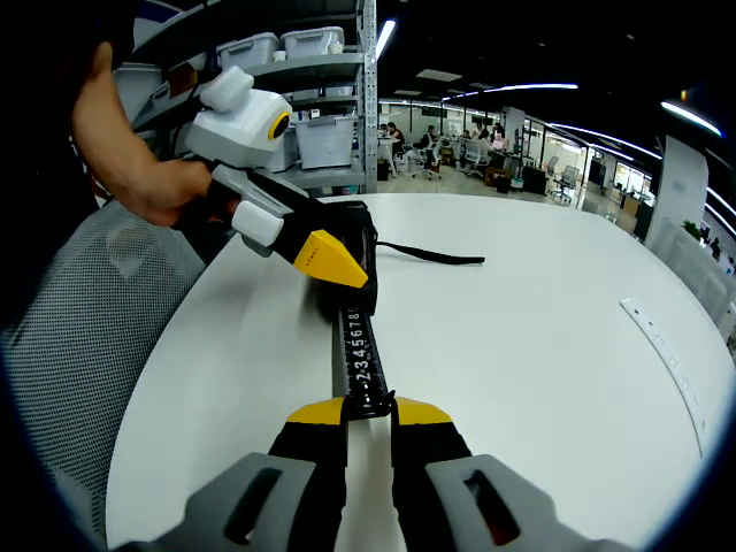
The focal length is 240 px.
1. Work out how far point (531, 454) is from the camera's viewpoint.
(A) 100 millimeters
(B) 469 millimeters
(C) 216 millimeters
A
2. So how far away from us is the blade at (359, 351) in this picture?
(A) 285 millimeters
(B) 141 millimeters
B
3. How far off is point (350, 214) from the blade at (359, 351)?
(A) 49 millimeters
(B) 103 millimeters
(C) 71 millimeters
B
